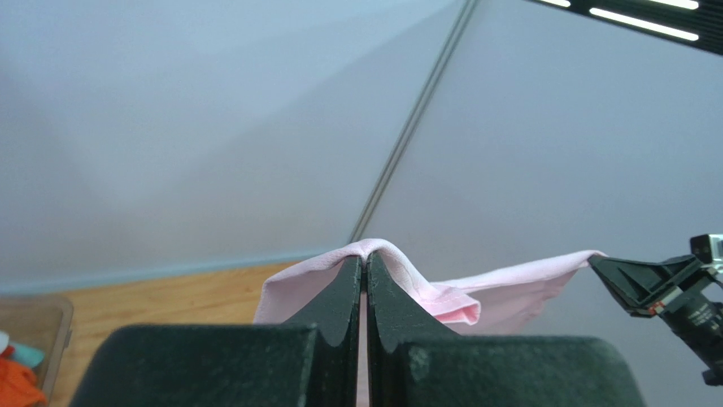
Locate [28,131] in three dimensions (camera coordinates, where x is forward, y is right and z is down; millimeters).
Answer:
(594, -553, -123)

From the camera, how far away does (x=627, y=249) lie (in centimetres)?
75.7

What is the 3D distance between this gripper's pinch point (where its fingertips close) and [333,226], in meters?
1.098

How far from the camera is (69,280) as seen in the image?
77.9 centimetres

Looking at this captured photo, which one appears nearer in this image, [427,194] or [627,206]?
[627,206]

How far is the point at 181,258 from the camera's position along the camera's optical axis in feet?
3.063

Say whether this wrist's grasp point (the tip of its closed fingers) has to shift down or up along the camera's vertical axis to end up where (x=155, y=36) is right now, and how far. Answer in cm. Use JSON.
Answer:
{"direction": "up", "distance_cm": 31.1}

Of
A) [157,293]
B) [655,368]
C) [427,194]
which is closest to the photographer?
[655,368]

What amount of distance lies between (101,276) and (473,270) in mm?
914

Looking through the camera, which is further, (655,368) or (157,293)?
(157,293)

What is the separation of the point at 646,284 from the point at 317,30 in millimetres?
746

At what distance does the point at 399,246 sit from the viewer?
120.5 centimetres

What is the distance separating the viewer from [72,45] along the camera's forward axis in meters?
0.564

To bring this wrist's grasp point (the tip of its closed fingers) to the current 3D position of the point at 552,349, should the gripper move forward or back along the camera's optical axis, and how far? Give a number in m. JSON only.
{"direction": "back", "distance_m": 0.117}

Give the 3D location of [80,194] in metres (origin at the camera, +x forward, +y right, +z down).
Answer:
(0.697, -0.550, -0.024)

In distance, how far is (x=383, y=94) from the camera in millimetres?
1022

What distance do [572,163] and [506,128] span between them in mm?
183

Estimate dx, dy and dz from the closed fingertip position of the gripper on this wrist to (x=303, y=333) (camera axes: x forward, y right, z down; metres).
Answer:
(-0.116, -0.005, -0.008)

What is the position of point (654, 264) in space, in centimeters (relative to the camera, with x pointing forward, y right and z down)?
(47.7, 37.8, 7.5)

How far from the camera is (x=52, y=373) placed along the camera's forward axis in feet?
2.007

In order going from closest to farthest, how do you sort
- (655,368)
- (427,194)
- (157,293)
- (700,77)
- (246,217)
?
1. (700,77)
2. (655,368)
3. (157,293)
4. (246,217)
5. (427,194)

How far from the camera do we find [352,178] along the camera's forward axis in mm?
1156

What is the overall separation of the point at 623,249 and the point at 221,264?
3.221 ft

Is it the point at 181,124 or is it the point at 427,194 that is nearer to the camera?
the point at 181,124

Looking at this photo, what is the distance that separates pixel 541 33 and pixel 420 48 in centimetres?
30.8

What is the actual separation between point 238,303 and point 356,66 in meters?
0.659

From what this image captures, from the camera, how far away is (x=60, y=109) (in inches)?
23.69
